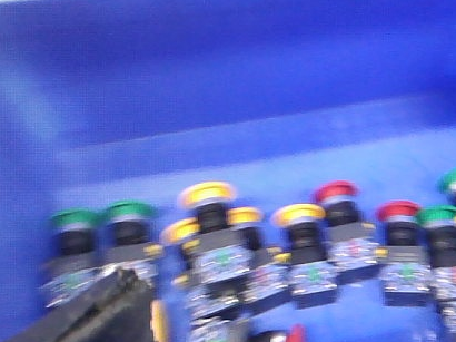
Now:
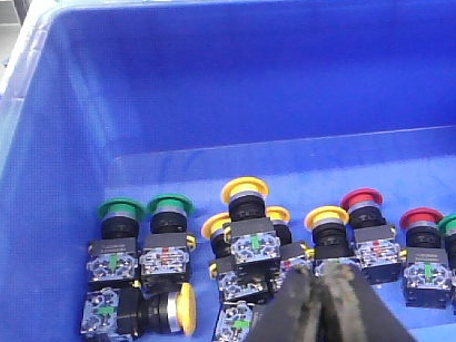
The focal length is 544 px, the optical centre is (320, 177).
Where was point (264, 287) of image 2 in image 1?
[236, 300]
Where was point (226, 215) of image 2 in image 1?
[191, 221]
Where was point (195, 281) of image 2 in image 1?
[164, 291]
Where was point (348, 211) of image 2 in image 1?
[322, 205]
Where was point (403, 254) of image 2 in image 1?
[380, 253]
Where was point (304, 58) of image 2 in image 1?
[263, 38]
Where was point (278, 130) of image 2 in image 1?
[241, 113]
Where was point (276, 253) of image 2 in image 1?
[246, 267]
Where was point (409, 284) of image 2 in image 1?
[387, 287]
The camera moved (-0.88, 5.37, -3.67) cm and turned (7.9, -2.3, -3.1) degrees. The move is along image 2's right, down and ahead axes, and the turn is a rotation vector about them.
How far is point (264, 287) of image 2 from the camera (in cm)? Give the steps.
Match in image 1: (236, 300)
Lens distortion: small
Without the rotation = (236, 300) rotated by (-7.9, 2.3, 3.1) degrees = (246, 377)
Parallax in y = 377 - 287 = 90 px
Pixels from centre = 377 - 177 = 200 px
Depth = (focal length · move down - pixels from centre · move ahead) / parallax = (544 · 5.37 - 200 · (-3.67)) / 90 = (2921.28 - (-734)) / 90 = 3655.28 / 90 = 40.6 cm
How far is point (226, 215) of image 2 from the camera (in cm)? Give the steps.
Match in image 1: (191, 221)
Lens distortion: small
Without the rotation = (191, 221) rotated by (-7.9, 2.3, 3.1) degrees = (207, 290)
Parallax in y = 290 - 215 = 75 px
Pixels from centre = 290 - 177 = 113 px
Depth = (focal length · move down - pixels from centre · move ahead) / parallax = (544 · 5.37 - 113 · (-3.67)) / 75 = (2921.28 - (-414.71)) / 75 = 3335.99 / 75 = 44.5 cm
